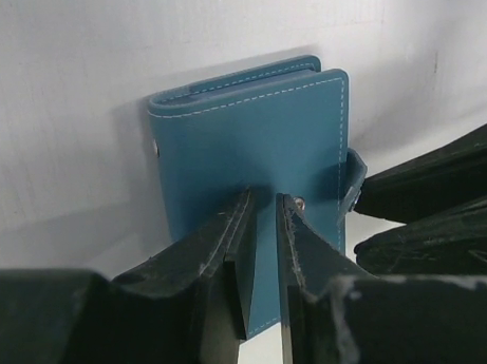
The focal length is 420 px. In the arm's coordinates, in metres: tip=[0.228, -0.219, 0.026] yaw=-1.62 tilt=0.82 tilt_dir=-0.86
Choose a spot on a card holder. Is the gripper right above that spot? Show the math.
Card holder: pixel (265, 128)
Going straight down, the gripper lands at: (251, 193)
Gap right in the picture ≈ 0.005 m
Gap up in the picture ≈ 0.024 m
Picture right, in the arm's axes = (cos(yaw), sin(yaw)) = (cos(-1.62), sin(-1.62)) = (-0.049, -0.999)
Picture up, in the arm's axes = (-sin(yaw), cos(yaw)) = (0.999, -0.049)
Move = gap right × picture right + gap up × picture up = 0.005 × (-0.049, -0.999) + 0.024 × (0.999, -0.049) = (0.024, -0.006) m
Goal = tip + move = (0.228, -0.219) + (0.024, -0.006) = (0.252, -0.225) m
Distance to move = √(0.024² + (-0.006)²) = 0.025 m
Lined up (within 0.02 m)? 0.025 ≥ 0.02, so no
